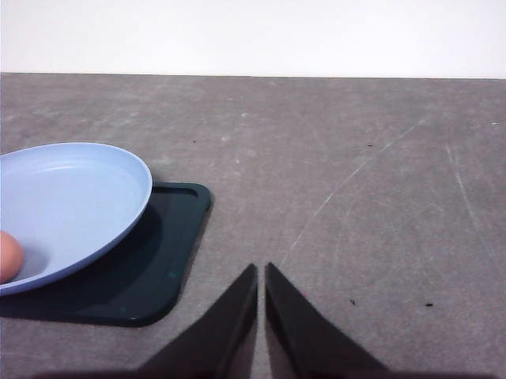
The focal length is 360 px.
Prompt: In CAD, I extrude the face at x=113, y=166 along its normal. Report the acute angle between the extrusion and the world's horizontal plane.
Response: Approx. 48°

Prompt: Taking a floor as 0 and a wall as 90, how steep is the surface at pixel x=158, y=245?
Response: Approx. 1°

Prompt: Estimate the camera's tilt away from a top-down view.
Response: Approx. 56°

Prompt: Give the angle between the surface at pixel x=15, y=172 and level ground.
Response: Approx. 35°

